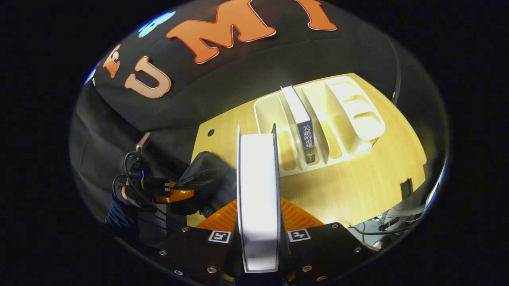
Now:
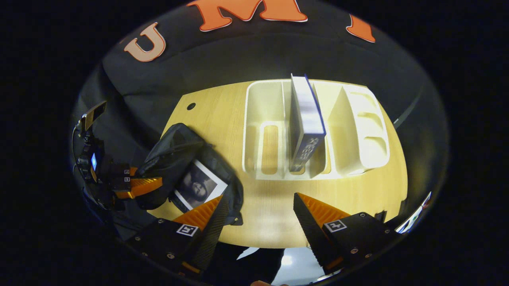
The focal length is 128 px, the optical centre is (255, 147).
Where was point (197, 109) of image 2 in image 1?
[216, 134]
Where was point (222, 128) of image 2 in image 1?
hidden
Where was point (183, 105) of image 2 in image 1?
[203, 133]
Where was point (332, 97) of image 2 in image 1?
[322, 94]
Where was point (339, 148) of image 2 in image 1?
[343, 134]
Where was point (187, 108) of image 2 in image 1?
[208, 134]
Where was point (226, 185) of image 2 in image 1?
hidden
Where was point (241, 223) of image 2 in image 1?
hidden
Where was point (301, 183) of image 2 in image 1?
[319, 171]
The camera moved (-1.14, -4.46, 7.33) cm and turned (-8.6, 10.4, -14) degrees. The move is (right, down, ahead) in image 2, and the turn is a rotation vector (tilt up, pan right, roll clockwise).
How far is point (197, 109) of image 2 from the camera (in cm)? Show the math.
Match in image 1: (216, 134)
Lens distortion: too large to triangulate
Estimated depth ~ 56.6 cm
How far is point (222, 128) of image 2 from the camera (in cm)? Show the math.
Match in image 1: hidden, so can't triangulate
Estimated depth ~ 46.9 cm
